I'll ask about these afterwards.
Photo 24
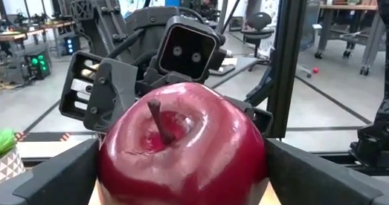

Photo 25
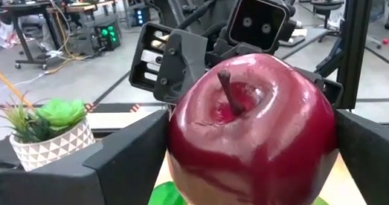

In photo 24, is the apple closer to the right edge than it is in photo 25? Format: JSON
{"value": "no"}
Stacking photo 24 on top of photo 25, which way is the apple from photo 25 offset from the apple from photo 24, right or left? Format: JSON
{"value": "right"}
